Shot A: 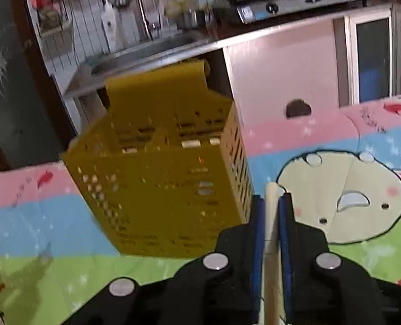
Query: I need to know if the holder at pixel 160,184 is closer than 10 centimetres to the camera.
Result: Nope
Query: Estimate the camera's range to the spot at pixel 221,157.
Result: About 21.6 centimetres
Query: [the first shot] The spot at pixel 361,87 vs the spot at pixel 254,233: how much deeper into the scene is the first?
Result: About 123.2 centimetres
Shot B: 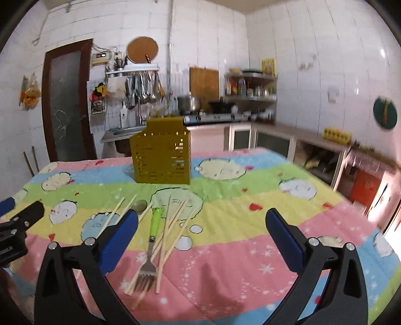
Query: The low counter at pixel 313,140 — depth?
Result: About 104.1 centimetres
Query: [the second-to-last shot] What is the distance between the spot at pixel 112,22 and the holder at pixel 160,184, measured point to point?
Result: About 136.2 centimetres
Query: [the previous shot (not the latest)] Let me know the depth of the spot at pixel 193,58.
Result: About 115.6 centimetres
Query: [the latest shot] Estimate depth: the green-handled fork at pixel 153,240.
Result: About 21.6 centimetres
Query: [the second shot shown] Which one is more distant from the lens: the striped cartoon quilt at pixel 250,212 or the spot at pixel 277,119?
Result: The spot at pixel 277,119
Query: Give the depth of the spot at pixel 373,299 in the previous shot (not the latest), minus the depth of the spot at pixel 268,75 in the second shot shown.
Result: -162.4 centimetres
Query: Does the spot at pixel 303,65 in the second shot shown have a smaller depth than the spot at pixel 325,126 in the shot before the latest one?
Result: Nope
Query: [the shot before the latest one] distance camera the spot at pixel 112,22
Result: About 134.5 centimetres
